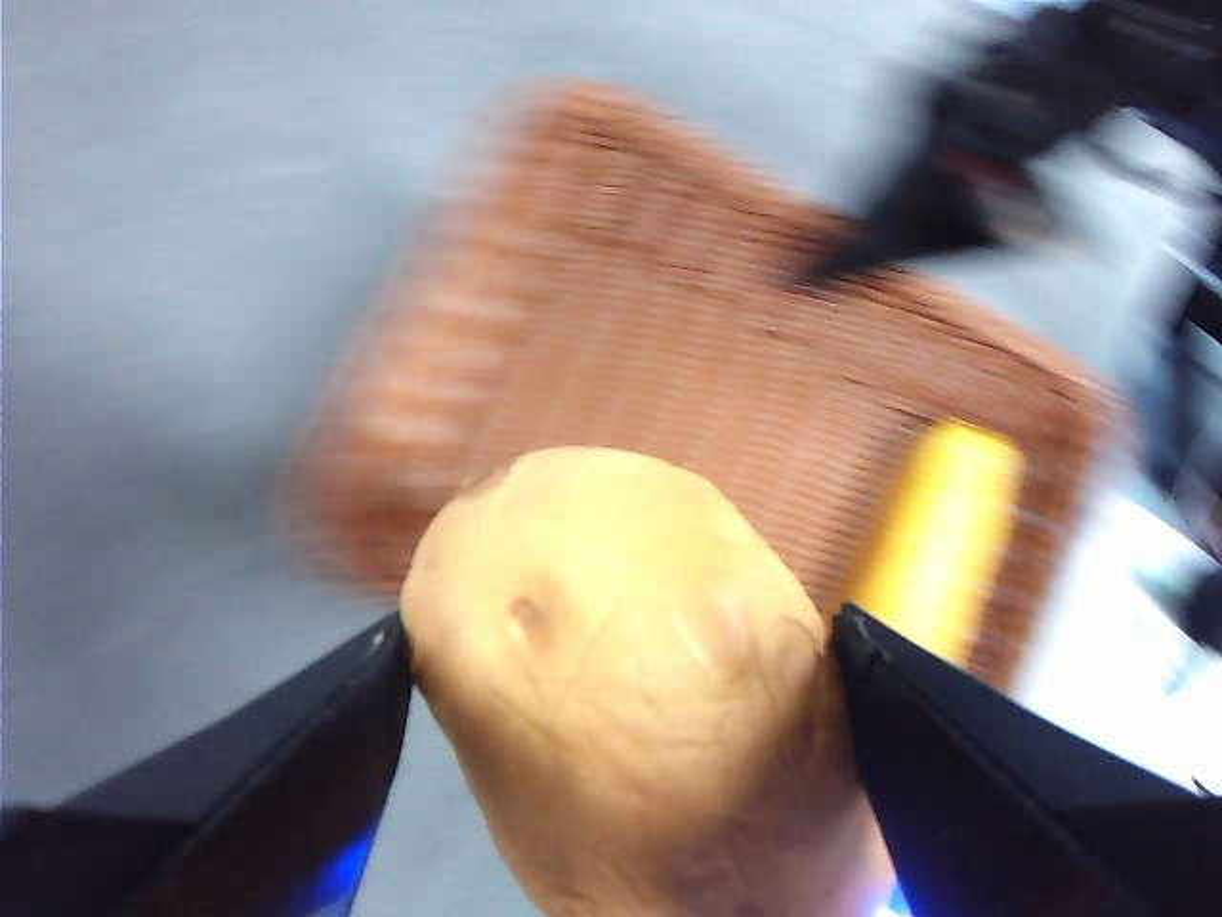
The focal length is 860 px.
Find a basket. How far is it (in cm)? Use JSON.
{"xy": [793, 430], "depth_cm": 39.8}
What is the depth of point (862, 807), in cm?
11.7
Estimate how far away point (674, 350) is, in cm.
39.3
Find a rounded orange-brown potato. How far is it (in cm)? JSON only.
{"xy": [631, 667], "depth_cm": 10.2}
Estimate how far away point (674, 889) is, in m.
0.104
